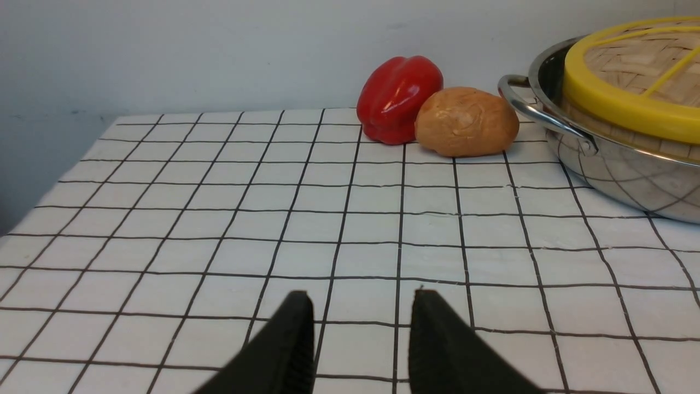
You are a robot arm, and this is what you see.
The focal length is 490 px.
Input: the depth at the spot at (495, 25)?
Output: The spot at (495, 25) sits about 19.1 in away.
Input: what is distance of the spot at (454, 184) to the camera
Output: Approximately 16.1 in.
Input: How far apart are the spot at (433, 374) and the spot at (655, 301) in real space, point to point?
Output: Around 10.5 in, point to point.
